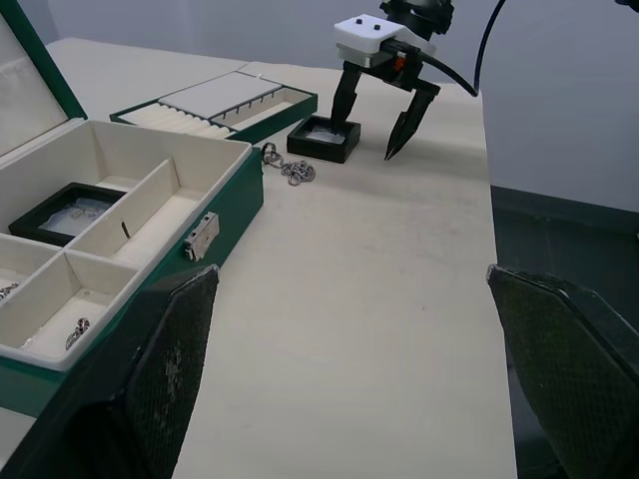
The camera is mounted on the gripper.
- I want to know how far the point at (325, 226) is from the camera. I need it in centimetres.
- 34.3 centimetres
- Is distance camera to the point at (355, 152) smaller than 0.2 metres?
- No
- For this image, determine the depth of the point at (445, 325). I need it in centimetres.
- 26.4 centimetres
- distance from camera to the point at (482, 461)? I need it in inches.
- 7.8 inches
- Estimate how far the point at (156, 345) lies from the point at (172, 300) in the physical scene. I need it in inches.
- 0.4 inches
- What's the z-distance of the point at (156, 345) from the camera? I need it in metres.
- 0.064 metres
